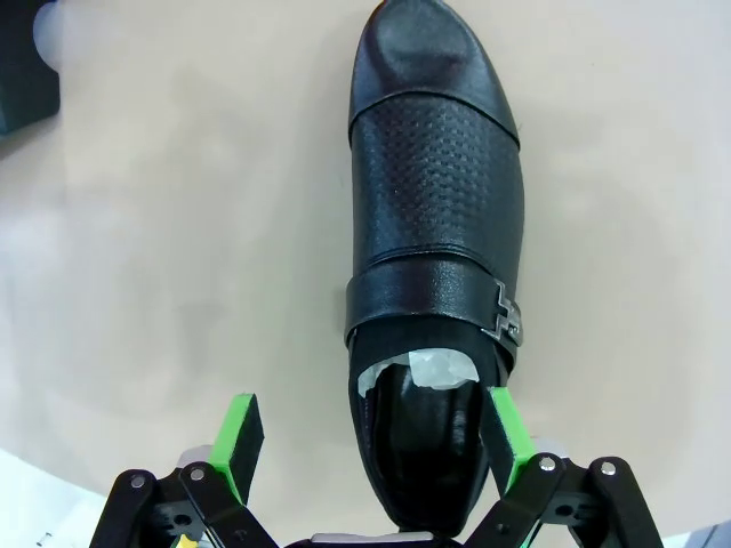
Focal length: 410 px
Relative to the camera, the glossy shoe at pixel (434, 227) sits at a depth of 159 millimetres.
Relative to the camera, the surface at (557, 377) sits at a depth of 237 millimetres.
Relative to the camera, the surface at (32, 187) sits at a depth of 286 millimetres.
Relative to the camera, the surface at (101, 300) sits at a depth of 296 millimetres.
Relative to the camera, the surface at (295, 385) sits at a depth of 276 millimetres.
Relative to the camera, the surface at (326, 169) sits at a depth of 234 millimetres.
